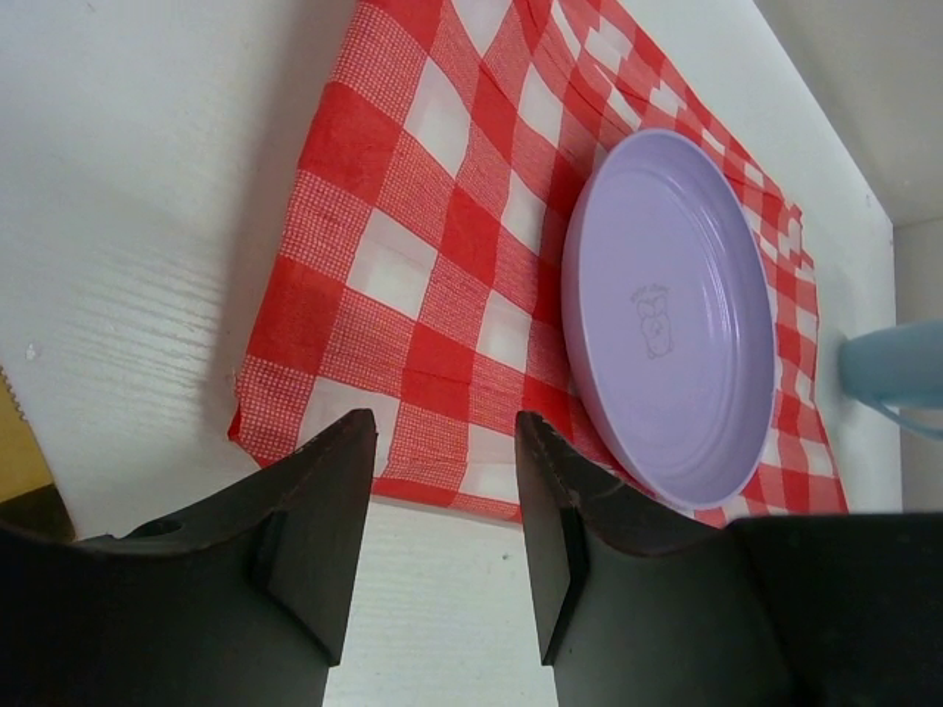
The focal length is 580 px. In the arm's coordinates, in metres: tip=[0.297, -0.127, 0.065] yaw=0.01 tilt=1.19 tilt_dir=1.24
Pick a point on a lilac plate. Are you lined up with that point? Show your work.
Lilac plate: at (666, 301)
Going straight down, the gripper lands at: (340, 434)
Error right in the picture ≈ 0.195 m
Error up in the picture ≈ 0.080 m
Picture right, in the arm's axes = (cos(yaw), sin(yaw)) = (cos(0.01), sin(0.01)) = (1.000, 0.010)
Picture up, in the arm's axes = (-sin(yaw), cos(yaw)) = (-0.010, 1.000)
Move = error right × picture right + error up × picture up = 0.195 × (1.000, 0.010) + 0.080 × (-0.010, 1.000) = (0.194, 0.082) m
New position = tip + move = (0.297, -0.127) + (0.194, 0.082) = (0.491, -0.045) m
Distance to move = √(0.194² + 0.082²) = 0.211 m
Lined up (within 0.02 m)? 0.211 ≥ 0.02, so no
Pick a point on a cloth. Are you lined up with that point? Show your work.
Cloth: at (469, 114)
Going straight down, the gripper lands at: (340, 434)
Error right in the picture ≈ 0.032 m
Error up in the picture ≈ 0.119 m
Picture right, in the arm's axes = (cos(yaw), sin(yaw)) = (cos(0.01), sin(0.01)) = (1.000, 0.010)
Picture up, in the arm's axes = (-sin(yaw), cos(yaw)) = (-0.010, 1.000)
Move = error right × picture right + error up × picture up = 0.032 × (1.000, 0.010) + 0.119 × (-0.010, 1.000) = (0.031, 0.119) m
New position = tip + move = (0.297, -0.127) + (0.031, 0.119) = (0.328, -0.008) m
Distance to move = √(0.031² + 0.119²) = 0.123 m
Lined up (within 0.02 m)? 0.123 ≥ 0.02, so no
